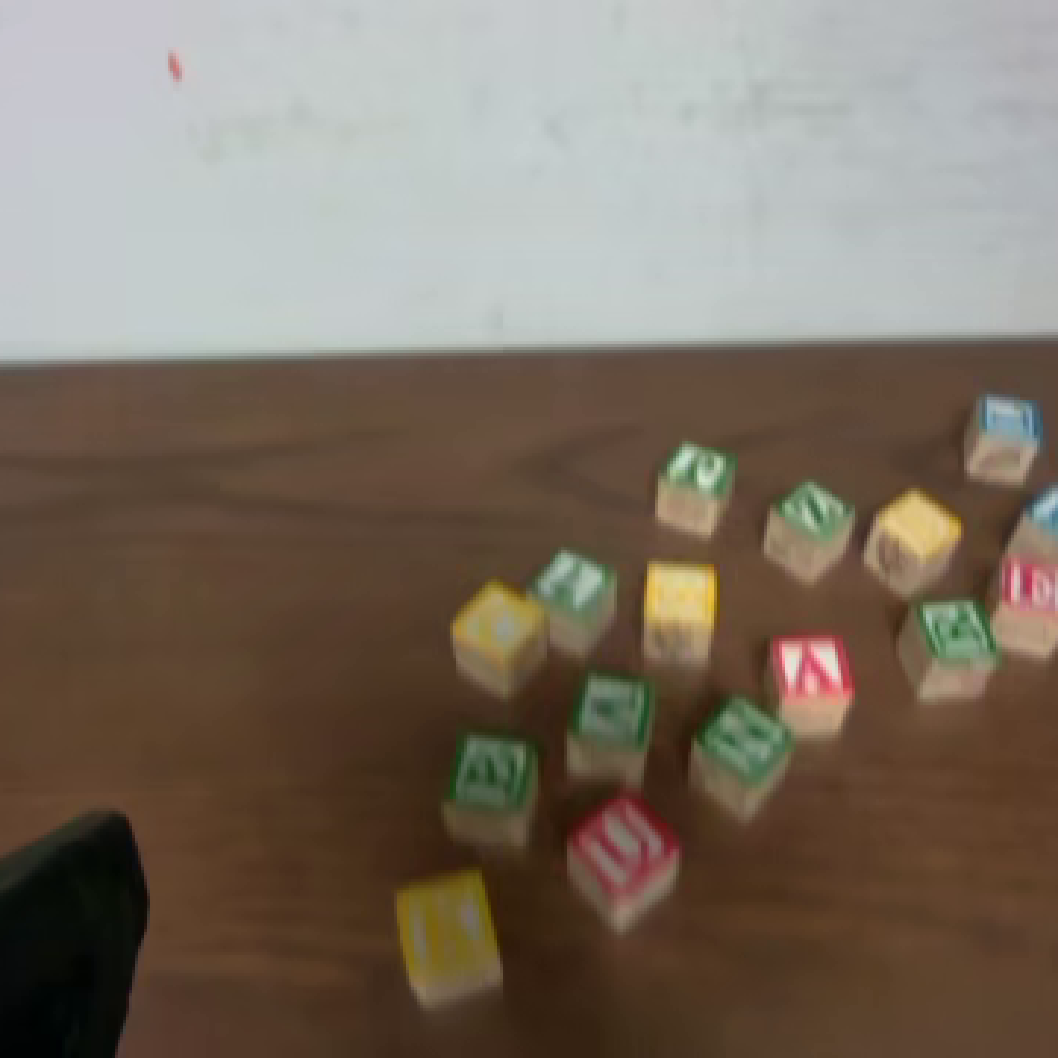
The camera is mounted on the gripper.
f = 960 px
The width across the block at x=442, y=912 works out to 3.1 cm.
